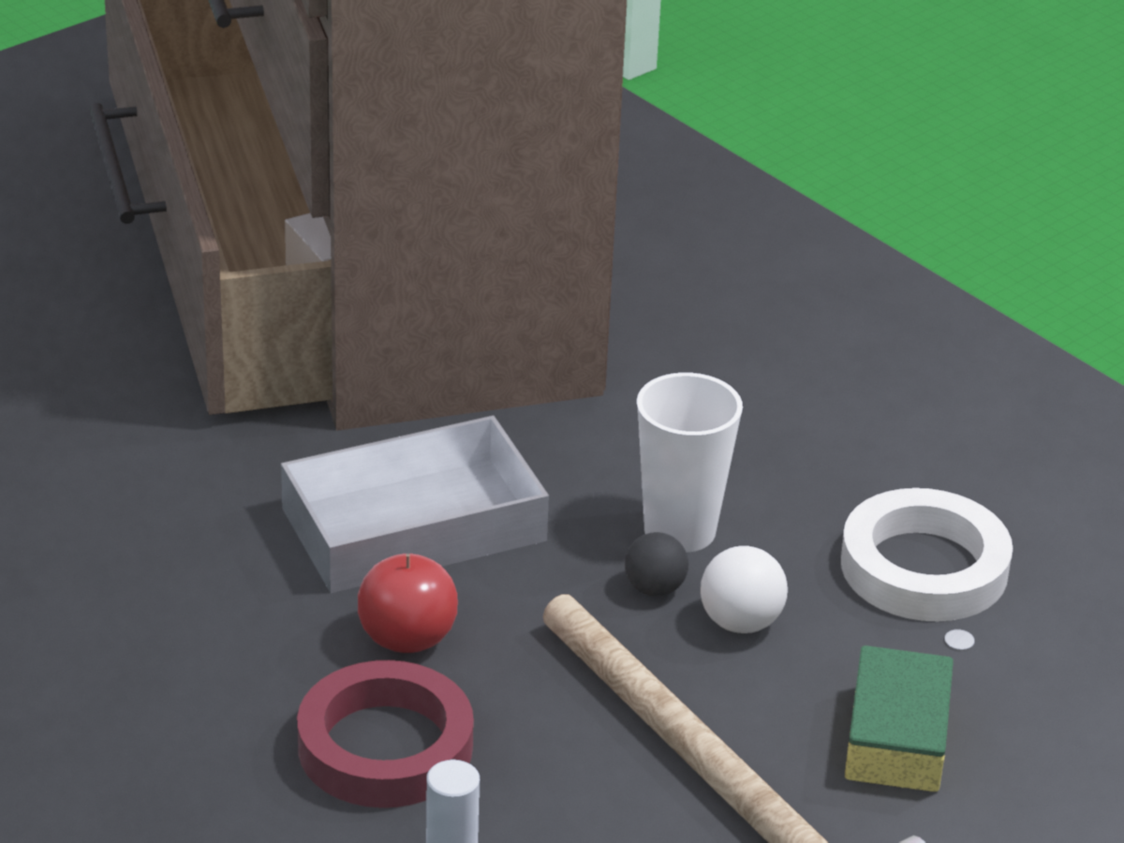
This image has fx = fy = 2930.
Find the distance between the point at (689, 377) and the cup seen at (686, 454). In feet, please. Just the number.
0.2
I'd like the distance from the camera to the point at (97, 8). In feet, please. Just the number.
14.6
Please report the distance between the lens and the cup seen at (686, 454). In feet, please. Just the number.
6.4
